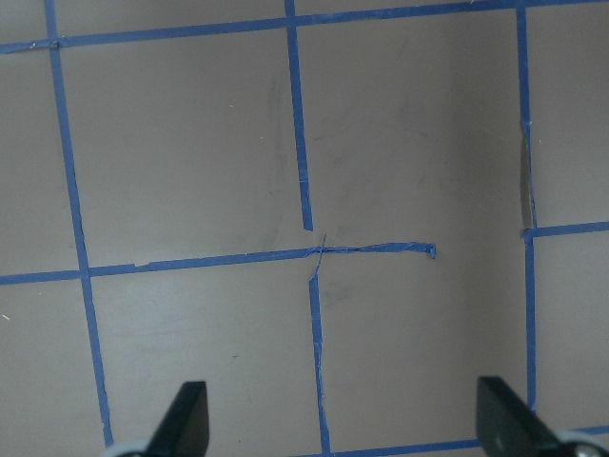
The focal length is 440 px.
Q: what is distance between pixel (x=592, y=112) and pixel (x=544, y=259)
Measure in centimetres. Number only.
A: 16.2
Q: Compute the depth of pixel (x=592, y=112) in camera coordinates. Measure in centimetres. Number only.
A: 46.2
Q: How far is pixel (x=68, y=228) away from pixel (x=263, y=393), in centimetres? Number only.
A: 27.7
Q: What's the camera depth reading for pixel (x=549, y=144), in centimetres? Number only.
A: 46.6
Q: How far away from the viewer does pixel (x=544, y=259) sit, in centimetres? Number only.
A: 48.2
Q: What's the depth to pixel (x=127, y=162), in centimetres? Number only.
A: 46.1
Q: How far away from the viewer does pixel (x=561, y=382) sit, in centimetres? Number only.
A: 50.1
